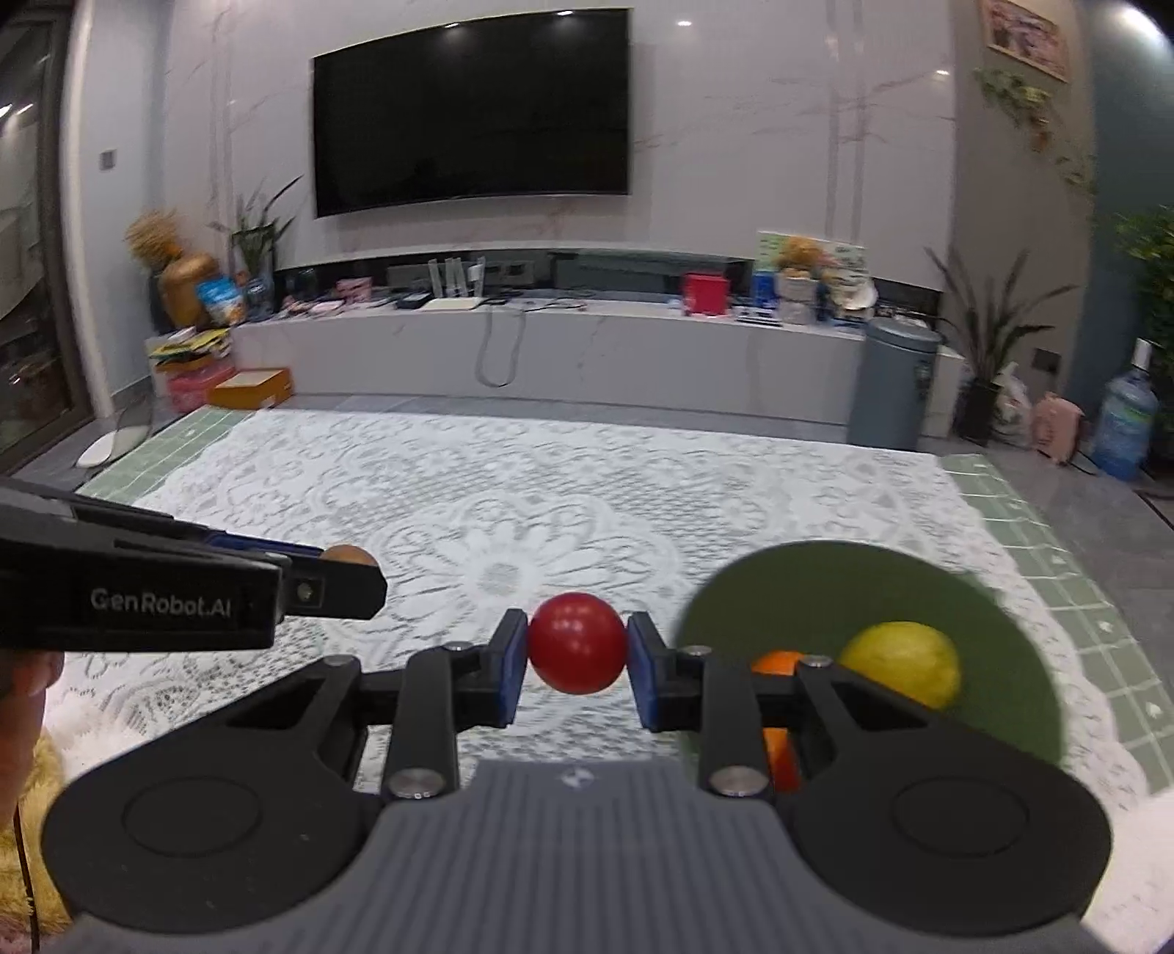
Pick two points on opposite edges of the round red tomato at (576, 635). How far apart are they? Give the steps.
Real span ~ 2.6 cm
Opposite edges: (574, 592), (579, 693)
Apparent span = sqrt((579 - 574)**2 + (693 - 592)**2) = 101 px
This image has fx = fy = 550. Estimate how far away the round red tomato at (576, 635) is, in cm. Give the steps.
Distance from the camera = focal length * real span / apparent span = 550 * 2.6 / 101 = 14.2 cm
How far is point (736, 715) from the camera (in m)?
0.074
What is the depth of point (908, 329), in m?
1.358
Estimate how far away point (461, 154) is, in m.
1.627
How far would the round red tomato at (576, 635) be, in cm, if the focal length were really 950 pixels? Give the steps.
Distance from the camera = focal length * real span / apparent span = 950 * 2.6 / 101 = 24.5 cm
